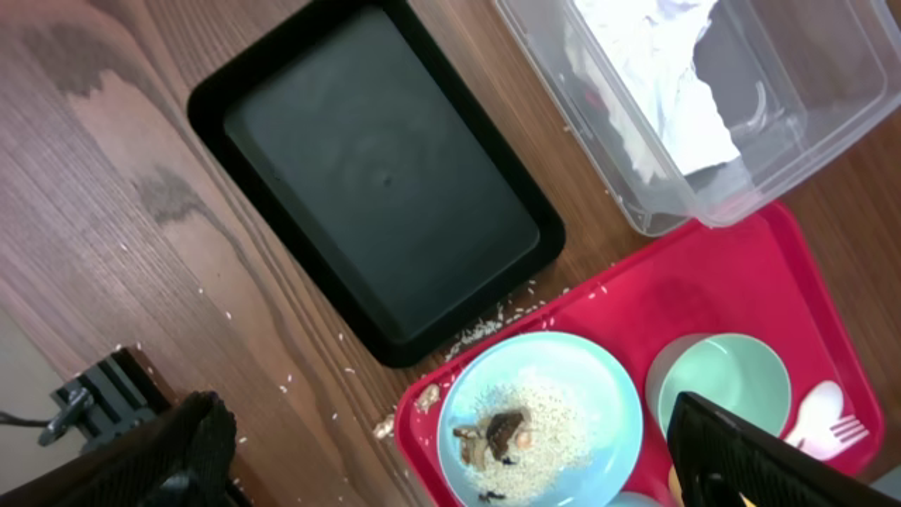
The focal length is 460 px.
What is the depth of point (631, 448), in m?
0.42
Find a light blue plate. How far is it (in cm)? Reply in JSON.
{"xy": [558, 354], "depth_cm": 41.6}
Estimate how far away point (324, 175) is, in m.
0.40
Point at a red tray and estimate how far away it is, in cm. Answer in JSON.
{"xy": [718, 280], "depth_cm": 43.0}
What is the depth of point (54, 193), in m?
0.38
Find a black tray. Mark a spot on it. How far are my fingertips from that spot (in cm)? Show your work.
Where the fingertips would meet: at (447, 416), depth ~ 9.5 cm
Black tray: at (368, 157), depth ~ 39.8 cm
Ahead = object depth - fingertip depth = 39.8 - 9.5 = 30.3 cm
Right of the fingertips ~ -7.2 cm
Down from the fingertips ~ -11.8 cm
Straight-line distance = sqrt(ahead**2 + right**2 + down**2) = sqrt(30.3**2 + (-7.2)**2 + (-11.8)**2) = 33.3 cm
